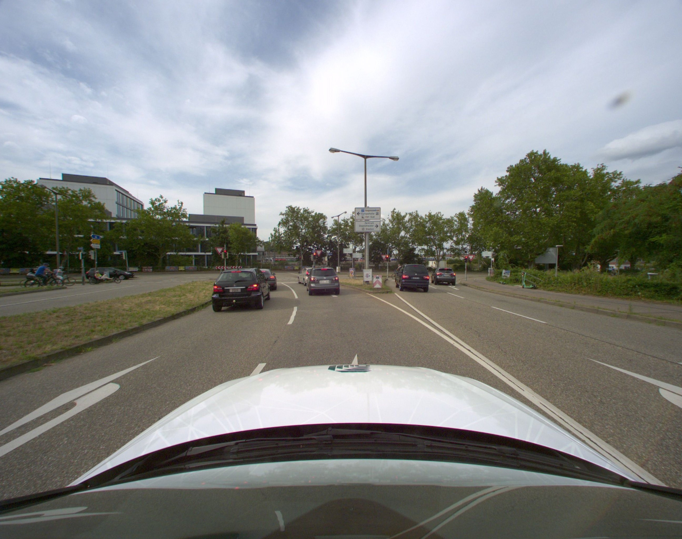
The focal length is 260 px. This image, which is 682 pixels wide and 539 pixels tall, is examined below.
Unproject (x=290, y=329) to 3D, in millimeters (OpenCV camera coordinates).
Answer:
(-1420, 1546, 6549)

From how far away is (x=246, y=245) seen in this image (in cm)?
4875

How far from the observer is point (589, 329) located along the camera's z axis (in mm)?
6468

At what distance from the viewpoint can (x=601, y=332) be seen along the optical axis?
612 centimetres

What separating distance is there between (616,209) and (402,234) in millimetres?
55507

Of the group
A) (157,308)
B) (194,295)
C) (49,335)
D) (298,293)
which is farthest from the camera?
(298,293)

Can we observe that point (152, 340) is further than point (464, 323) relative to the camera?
No

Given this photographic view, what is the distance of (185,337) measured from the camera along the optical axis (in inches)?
241

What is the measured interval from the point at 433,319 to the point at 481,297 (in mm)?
7692

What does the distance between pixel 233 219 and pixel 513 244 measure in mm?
65161

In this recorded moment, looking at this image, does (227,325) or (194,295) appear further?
(194,295)

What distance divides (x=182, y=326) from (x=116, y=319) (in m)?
1.83

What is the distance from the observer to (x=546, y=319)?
7.68 metres

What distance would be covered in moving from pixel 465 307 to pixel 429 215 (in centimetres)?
5813

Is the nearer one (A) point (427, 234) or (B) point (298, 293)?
(B) point (298, 293)

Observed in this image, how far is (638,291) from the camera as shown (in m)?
11.9

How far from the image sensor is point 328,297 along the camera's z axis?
44.3 feet

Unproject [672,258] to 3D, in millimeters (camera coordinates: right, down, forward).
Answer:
(13158, -385, 10266)

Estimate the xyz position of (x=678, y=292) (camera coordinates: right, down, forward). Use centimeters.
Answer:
(1315, 96, 1009)

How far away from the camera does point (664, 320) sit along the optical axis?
7.16 m

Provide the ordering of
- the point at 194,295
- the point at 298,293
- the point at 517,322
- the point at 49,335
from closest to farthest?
the point at 49,335 < the point at 517,322 < the point at 194,295 < the point at 298,293

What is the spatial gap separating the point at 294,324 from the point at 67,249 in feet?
167

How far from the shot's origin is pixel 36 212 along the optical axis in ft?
120
